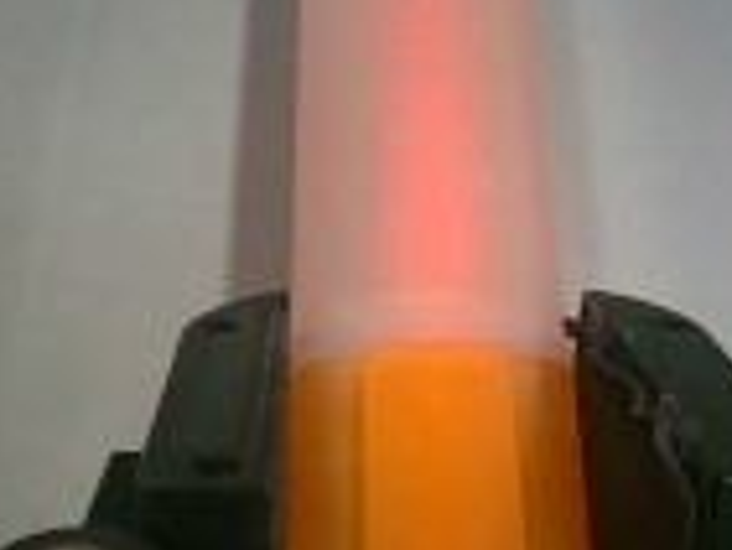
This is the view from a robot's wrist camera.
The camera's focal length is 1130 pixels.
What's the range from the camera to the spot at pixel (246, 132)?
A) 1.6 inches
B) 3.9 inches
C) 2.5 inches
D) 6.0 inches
D) 6.0 inches
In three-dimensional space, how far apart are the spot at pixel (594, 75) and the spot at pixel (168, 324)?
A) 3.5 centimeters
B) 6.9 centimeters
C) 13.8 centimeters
B) 6.9 centimeters
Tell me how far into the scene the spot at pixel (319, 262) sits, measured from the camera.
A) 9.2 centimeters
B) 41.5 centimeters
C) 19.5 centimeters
A) 9.2 centimeters
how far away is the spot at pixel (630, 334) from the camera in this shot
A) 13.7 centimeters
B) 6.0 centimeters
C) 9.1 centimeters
C) 9.1 centimeters
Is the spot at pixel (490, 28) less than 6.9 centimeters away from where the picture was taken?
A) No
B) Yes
A) No
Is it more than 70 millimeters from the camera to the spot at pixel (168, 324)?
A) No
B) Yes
B) Yes
